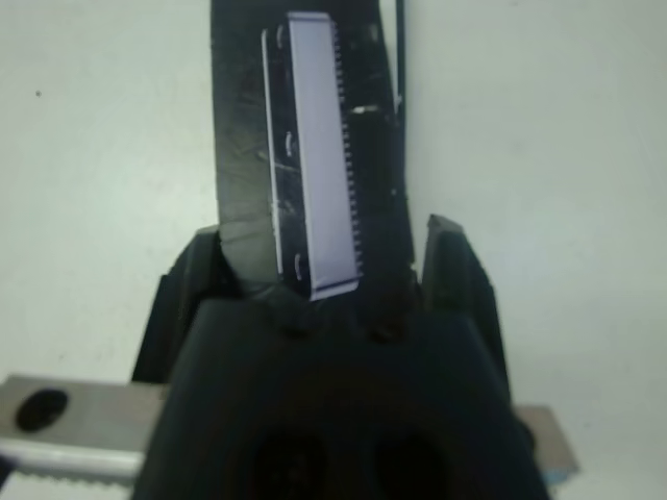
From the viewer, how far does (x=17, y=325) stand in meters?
0.138

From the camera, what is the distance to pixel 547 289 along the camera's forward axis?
129mm

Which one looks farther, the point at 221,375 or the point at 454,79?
the point at 454,79

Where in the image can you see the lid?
[312,145]

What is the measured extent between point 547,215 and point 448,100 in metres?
0.068

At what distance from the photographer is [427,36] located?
0.485 feet

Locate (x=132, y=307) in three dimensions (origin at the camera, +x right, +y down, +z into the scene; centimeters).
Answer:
(-8.1, 2.5, 13.6)

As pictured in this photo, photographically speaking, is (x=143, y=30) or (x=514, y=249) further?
(x=143, y=30)

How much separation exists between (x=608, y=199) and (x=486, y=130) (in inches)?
2.38

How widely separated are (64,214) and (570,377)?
0.769ft

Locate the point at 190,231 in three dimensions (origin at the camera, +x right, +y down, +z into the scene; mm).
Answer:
(-57, -9, 140)

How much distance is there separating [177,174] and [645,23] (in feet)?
0.806

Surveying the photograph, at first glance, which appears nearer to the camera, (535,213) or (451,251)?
(451,251)

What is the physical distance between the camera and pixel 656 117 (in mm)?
136

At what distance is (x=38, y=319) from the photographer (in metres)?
0.138

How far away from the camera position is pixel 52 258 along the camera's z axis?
141mm

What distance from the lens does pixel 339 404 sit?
0.044 metres

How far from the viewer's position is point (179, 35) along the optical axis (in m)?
0.155
